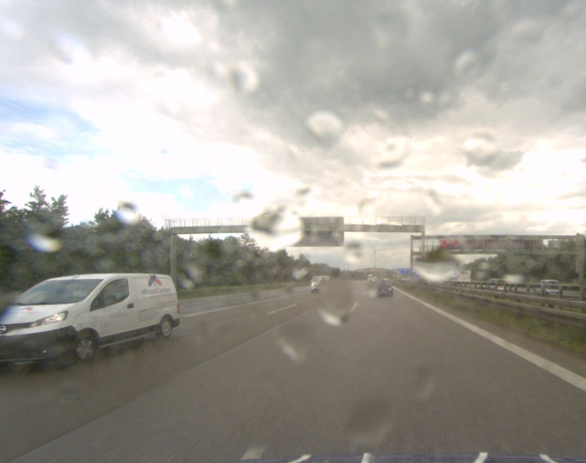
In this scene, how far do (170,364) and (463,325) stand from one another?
8.03 m

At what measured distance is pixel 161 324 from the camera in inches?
393

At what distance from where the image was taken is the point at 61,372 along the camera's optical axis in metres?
7.53

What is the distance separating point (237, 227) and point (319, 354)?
3684 centimetres

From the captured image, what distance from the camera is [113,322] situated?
8409 millimetres

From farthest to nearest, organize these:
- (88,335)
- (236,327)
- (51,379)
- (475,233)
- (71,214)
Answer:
(475,233)
(71,214)
(236,327)
(88,335)
(51,379)

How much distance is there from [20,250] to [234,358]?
3459 centimetres

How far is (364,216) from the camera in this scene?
39639 mm

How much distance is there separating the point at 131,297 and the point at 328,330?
5262 mm

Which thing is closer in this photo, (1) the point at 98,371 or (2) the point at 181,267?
(1) the point at 98,371

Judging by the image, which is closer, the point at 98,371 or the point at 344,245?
the point at 98,371

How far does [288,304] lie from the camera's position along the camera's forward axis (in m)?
23.4

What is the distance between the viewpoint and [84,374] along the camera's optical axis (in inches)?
283

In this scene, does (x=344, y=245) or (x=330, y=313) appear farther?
(x=344, y=245)

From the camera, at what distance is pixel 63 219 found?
3954 cm

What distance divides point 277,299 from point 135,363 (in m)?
22.5

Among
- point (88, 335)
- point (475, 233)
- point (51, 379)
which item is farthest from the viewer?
point (475, 233)

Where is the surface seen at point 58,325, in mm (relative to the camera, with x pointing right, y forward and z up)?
(-4282, 7471, -1842)

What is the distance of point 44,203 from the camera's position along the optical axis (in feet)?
139

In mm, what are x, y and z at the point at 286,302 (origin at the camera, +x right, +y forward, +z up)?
(-209, 24383, -5036)

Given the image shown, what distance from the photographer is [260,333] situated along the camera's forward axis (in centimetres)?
1093

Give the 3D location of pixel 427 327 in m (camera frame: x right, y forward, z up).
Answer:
(4.22, 9.83, -2.94)

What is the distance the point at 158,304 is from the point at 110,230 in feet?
144
